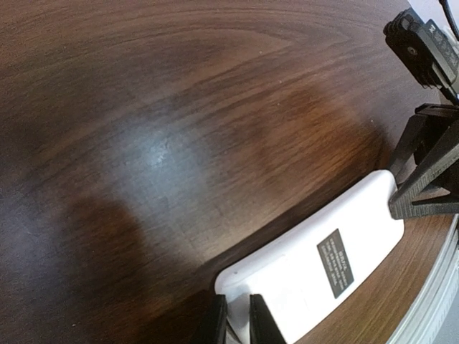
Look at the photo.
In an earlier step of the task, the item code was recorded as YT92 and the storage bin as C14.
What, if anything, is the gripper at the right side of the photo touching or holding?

A white rounded rectangular object

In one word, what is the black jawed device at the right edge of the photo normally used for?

Grasping

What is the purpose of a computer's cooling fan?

To prevent overheating

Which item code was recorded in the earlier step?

The item code recorded was YT92.

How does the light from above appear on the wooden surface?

As a soft, pale reflection

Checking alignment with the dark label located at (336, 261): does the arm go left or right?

Right.

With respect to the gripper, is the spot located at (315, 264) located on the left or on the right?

Right.

